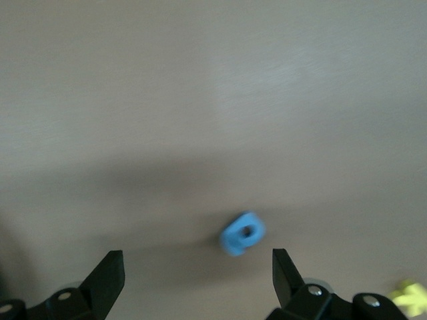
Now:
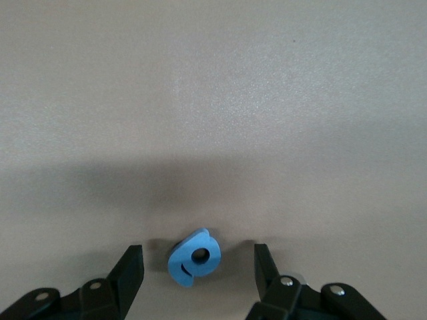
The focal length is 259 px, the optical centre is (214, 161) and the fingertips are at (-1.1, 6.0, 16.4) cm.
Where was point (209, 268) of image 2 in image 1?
[257, 238]
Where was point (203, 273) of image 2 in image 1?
[253, 242]
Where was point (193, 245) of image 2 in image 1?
[240, 224]
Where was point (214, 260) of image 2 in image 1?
[261, 232]
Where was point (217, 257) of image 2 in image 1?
[263, 230]
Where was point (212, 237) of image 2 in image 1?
[257, 215]
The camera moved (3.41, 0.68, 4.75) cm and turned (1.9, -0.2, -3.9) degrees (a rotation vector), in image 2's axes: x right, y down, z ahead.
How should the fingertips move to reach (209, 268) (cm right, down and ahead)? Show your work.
Match in image 1: (257, 238)
Lens distortion: small
Corrected for the turn = (257, 238) rotated by (-1.9, 0.2, 3.9) degrees = (253, 250)
Parallax in x = 253 - 209 = 44 px
Pixels from centre = 253 - 214 = 39 px
Depth = (focal length · move right - pixels from centre · move ahead) / parallax = (259 · 3.41 - 39 · 4.75) / 44 = (883.19 - 185.25) / 44 = 697.94 / 44 = 15.9 cm
Right of the camera = (x - centre x) · depth / focal length = (209 - 214) · 15.9 / 259 = -0.3 cm
Down from the camera = (y - centre y) · depth / focal length = (268 - 161) · 15.9 / 259 = 6.6 cm
Offset = (right, down, depth) - fingertips = (-0.3, 6.6, 15.9) - (-1.1, 6.0, 16.4) = (0.8, 0.6, -0.5) cm
Would the fingertips close on that exact spot? yes
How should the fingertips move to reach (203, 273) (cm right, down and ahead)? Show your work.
Match in image 1: (253, 242)
Lens distortion: small
Corrected for the turn = (253, 242) rotated by (-1.9, 0.2, 3.9) degrees = (248, 254)
Parallax in x = 248 - 203 = 45 px
Pixels from centre = 248 - 214 = 34 px
Depth = (focal length · move right - pixels from centre · move ahead) / parallax = (259 · 3.41 - 34 · 4.75) / 45 = (883.19 - 161.5) / 45 = 721.69 / 45 = 16.0 cm
Right of the camera = (x - centre x) · depth / focal length = (203 - 214) · 16.0 / 259 = -0.7 cm
Down from the camera = (y - centre y) · depth / focal length = (273 - 161) · 16.0 / 259 = 6.9 cm
Offset = (right, down, depth) - fingertips = (-0.7, 6.9, 16.0) - (-1.1, 6.0, 16.4) = (0.4, 0.9, -0.4) cm
Would the fingertips close on that exact spot? yes
